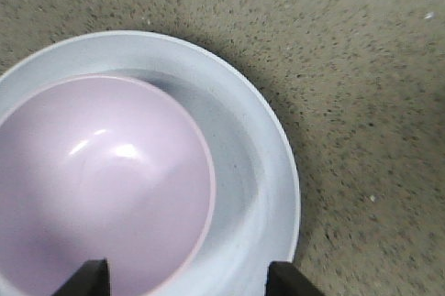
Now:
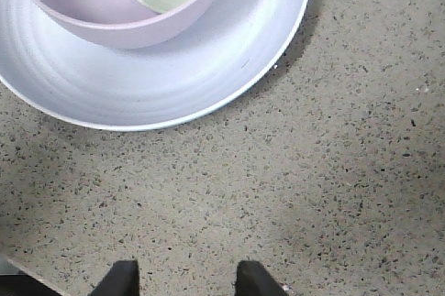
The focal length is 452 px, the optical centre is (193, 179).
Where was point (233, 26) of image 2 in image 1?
[217, 253]
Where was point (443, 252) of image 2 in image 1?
out of view
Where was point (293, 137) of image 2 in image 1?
out of view
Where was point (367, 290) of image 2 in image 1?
out of view
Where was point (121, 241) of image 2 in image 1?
out of view
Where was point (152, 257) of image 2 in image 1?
out of view
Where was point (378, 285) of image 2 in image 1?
out of view
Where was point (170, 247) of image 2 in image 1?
out of view
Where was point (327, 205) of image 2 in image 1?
out of view
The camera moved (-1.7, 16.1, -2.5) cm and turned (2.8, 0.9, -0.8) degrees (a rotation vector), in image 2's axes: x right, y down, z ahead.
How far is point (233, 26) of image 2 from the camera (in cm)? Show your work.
Match in image 1: (217, 253)
Lens distortion: small
Corrected for the turn = (217, 253) rotated by (-2.8, -0.9, 0.8) degrees = (209, 276)
Parallax in y = 276 − 26 = 250 px
Pixels from centre = 276 − 179 = 97 px
Depth = (focal length × move down − pixels from centre × move ahead) ÷ parallax = (452 × 16.1 − 97 × (-2.5)) ÷ 250 = (7277.2 − (-242.5)) ÷ 250 = 7519.7 ÷ 250 = 30.1 cm
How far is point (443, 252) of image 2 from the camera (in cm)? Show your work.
Match in image 1: out of view, so can't triangulate
Depth ≈ 25.4 cm
